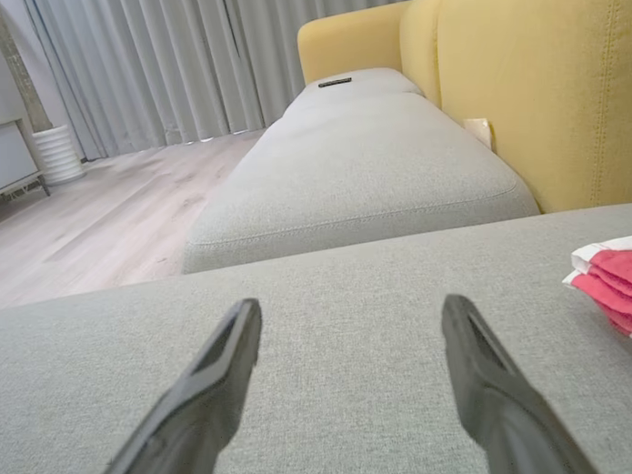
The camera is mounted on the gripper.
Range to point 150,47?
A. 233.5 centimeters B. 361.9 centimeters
B
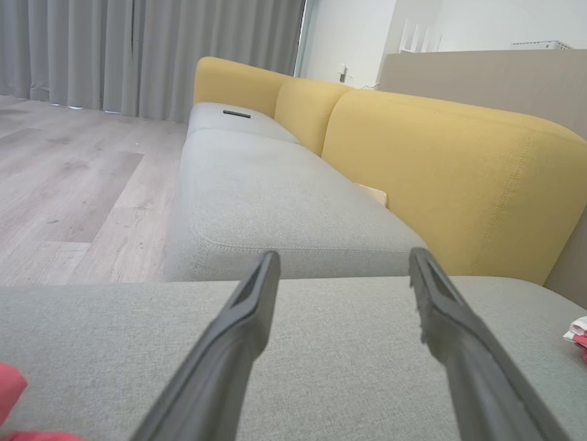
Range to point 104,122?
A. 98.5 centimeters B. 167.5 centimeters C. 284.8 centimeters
C
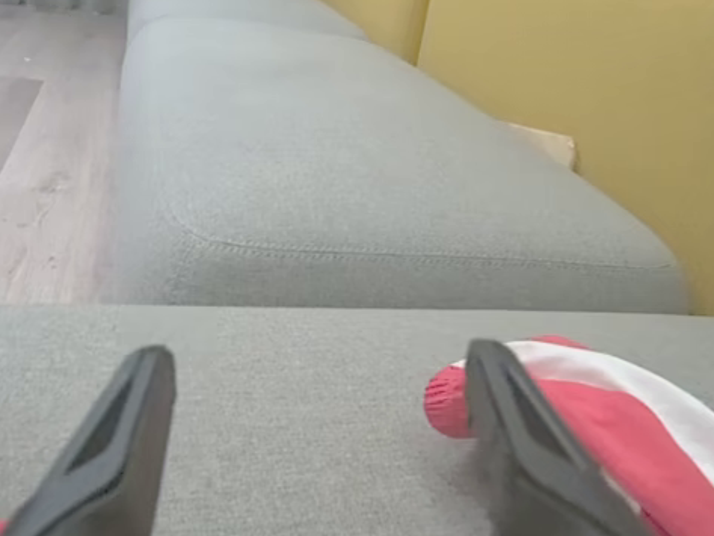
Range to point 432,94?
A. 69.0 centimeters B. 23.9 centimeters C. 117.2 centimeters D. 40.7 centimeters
C
